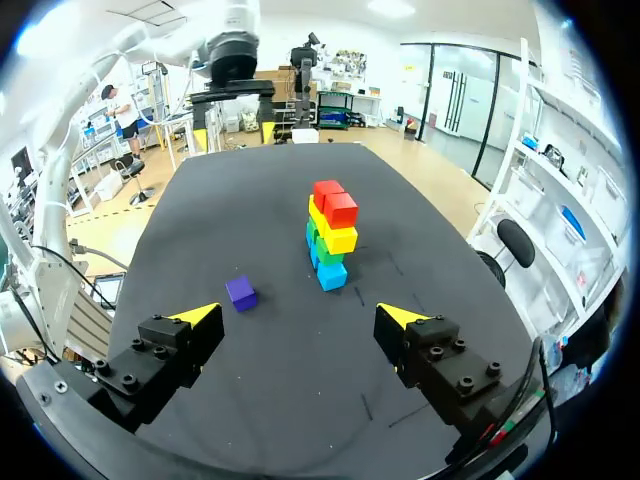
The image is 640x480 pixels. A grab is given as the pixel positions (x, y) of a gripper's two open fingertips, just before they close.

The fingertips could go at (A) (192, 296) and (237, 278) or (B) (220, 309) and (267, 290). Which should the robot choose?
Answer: B

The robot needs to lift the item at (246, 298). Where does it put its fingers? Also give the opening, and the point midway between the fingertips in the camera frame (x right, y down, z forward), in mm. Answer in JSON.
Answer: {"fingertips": [[225, 304], [260, 290]], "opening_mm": 51, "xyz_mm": [-83, 85, 260]}

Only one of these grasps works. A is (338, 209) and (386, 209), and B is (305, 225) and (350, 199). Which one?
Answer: B

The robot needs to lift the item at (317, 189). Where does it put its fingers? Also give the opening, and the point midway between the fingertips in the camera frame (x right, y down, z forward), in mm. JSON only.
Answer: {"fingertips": [[304, 215], [358, 214]], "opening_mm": 69, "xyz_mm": [33, -23, 264]}

